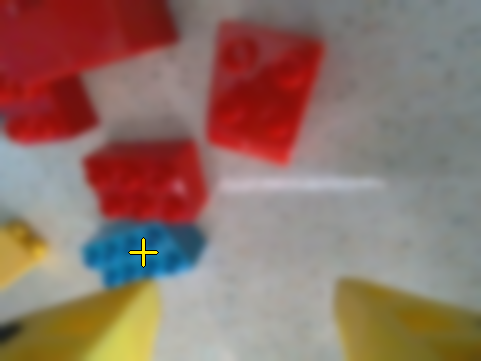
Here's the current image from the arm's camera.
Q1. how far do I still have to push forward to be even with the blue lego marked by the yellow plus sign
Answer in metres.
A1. 0.050 metres more.

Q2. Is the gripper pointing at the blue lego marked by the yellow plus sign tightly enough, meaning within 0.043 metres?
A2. no

